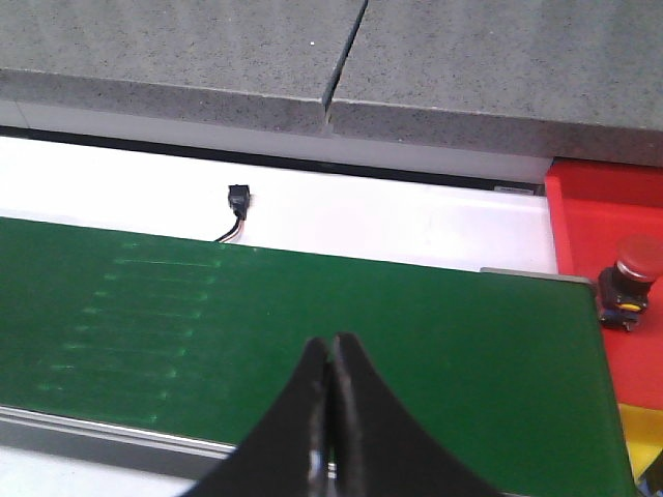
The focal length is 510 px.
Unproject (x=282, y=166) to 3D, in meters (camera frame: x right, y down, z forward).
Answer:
(-0.051, -0.078, 0.566)

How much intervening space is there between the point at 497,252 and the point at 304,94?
23.3cm

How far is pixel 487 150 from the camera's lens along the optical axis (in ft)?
1.609

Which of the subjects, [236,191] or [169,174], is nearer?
[236,191]

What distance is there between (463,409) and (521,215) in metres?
0.261

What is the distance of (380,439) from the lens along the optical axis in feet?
0.238

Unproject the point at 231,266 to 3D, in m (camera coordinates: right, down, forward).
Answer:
(-0.071, 0.022, 0.374)

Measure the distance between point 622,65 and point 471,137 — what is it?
18.0 centimetres

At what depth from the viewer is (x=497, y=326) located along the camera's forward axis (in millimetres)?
337

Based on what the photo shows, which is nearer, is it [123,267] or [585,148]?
[123,267]

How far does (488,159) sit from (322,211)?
17.4cm

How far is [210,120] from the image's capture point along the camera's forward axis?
0.520 meters

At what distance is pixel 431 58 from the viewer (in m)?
0.528

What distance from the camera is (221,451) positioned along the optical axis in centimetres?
28.9

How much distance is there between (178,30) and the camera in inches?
22.74

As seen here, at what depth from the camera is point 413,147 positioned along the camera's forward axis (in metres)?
0.519

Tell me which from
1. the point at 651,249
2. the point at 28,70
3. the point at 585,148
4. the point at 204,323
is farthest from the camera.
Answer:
the point at 28,70

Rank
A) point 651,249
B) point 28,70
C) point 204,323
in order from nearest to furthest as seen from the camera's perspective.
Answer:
1. point 204,323
2. point 651,249
3. point 28,70

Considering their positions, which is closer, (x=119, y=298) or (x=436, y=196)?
(x=119, y=298)

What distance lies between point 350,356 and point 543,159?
46.3cm

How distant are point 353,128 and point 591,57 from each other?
25.7 cm

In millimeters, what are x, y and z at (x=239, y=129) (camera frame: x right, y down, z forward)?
(-94, -113, 541)

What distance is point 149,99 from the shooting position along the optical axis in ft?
1.689
